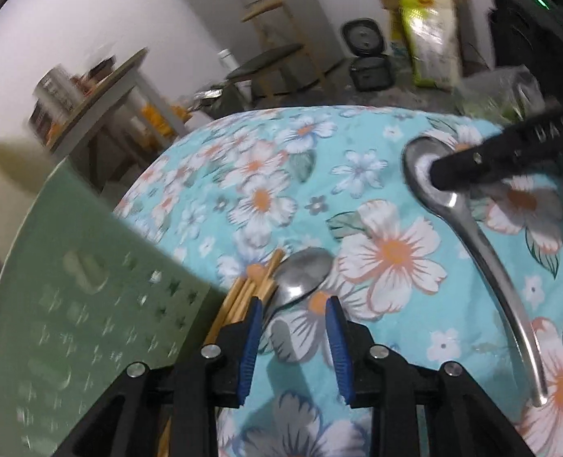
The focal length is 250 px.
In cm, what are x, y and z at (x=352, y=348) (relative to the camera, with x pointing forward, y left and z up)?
(7.7, -2.5, -4.1)

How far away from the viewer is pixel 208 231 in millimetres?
215

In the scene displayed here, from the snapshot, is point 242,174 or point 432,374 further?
point 242,174

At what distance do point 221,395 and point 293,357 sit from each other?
67 mm

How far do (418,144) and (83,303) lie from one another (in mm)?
218

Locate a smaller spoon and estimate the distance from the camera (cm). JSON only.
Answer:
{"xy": [303, 273], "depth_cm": 14.7}

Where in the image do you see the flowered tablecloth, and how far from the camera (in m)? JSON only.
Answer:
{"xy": [392, 252], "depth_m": 0.128}

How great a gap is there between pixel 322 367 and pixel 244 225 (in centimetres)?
12.1

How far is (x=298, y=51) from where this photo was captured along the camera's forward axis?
101.6 cm

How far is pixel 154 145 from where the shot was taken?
4.341 feet

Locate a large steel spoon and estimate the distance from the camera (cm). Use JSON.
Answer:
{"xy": [490, 256], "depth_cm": 9.1}

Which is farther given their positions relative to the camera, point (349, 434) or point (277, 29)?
point (277, 29)

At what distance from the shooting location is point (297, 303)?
0.138m

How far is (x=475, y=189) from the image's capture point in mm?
120

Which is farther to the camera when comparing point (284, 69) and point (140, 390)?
point (284, 69)

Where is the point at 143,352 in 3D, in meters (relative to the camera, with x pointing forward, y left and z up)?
(0.118, 0.082, -0.071)

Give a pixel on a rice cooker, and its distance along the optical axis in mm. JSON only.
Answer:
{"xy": [366, 53], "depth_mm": 1163}

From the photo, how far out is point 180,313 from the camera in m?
0.140

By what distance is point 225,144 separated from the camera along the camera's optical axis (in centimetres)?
29.7

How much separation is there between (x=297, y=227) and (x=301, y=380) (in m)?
0.097

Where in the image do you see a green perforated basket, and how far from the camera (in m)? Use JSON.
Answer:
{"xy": [87, 297], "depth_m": 0.092}

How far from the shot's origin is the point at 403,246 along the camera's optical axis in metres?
0.127

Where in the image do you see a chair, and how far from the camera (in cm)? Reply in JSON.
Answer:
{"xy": [274, 57], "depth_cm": 100.2}
